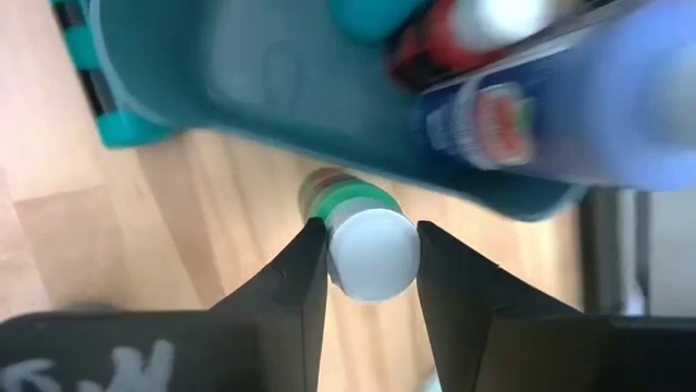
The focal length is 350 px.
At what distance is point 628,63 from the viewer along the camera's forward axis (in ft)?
0.266

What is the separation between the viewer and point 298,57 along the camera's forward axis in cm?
19.9

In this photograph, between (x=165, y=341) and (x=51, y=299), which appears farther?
(x=51, y=299)

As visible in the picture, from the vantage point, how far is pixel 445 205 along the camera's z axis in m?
0.234

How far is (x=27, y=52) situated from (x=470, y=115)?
218 mm

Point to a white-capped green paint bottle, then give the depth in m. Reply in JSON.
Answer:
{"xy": [364, 235], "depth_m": 0.091}

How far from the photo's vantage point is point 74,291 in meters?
0.199

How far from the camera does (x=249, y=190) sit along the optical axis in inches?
8.20

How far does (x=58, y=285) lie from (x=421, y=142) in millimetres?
222

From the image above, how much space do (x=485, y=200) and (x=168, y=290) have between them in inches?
7.24

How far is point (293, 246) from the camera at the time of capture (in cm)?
8.5

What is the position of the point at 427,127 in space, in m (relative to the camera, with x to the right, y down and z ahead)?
(0.044, -0.037, 0.185)

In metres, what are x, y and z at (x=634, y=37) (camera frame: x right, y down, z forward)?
(0.066, -0.037, 0.080)

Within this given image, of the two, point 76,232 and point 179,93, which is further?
point 76,232

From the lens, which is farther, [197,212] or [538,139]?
[197,212]

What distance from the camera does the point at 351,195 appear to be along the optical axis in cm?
10.7

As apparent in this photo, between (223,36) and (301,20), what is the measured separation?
44 mm

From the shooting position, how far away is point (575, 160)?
0.099m
